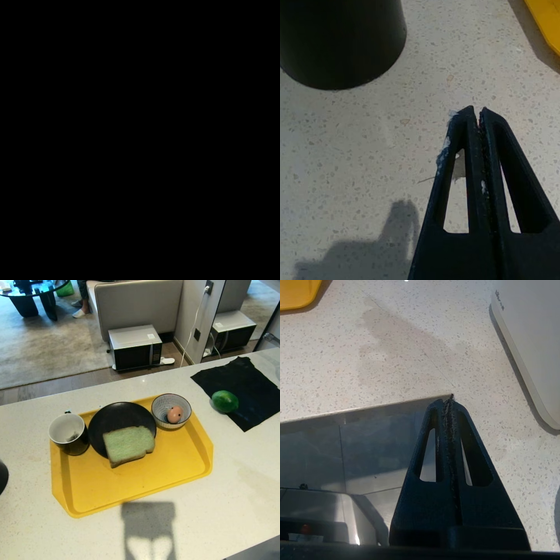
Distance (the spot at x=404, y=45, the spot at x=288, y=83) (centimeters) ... 12.1
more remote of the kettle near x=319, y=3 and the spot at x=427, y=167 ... spot at x=427, y=167
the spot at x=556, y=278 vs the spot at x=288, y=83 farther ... spot at x=288, y=83
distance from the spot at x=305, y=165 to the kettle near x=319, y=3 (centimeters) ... 13.7
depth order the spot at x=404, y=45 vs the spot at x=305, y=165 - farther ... spot at x=404, y=45
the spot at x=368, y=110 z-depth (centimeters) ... 34.1
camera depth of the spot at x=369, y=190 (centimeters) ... 30.8
